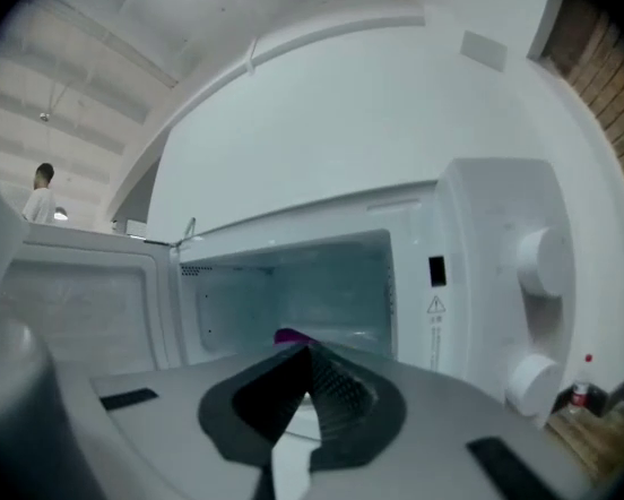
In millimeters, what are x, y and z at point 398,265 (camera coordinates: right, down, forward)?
(65, 11, 120)

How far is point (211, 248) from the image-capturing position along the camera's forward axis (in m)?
0.181

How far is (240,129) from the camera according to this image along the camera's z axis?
0.725 m

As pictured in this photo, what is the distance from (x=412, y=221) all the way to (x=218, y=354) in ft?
1.140

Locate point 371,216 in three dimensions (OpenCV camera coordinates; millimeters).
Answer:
(45, -25, 125)

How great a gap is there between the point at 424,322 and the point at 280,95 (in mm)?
1024

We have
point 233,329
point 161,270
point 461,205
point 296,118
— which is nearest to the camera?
point 461,205

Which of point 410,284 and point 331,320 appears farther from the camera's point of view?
point 331,320

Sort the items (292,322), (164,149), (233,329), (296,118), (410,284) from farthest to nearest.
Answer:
1. (164,149)
2. (296,118)
3. (292,322)
4. (233,329)
5. (410,284)

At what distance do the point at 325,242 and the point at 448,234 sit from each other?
0.092 metres

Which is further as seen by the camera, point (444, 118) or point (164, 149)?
point (164, 149)

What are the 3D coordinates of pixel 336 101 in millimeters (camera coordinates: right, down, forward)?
(98, -595, 556)

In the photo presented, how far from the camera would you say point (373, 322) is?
1.137ft

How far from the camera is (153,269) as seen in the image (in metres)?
0.185

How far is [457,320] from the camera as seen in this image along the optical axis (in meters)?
0.092

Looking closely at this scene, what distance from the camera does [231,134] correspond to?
29.41 inches

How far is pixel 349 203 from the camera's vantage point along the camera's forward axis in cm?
13.0

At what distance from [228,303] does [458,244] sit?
360mm

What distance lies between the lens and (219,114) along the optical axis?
843 millimetres

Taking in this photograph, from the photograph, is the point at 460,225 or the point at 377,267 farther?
the point at 377,267

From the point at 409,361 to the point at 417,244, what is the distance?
0.091 m

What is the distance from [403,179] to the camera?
43.2 cm

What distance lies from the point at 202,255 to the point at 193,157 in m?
1.053
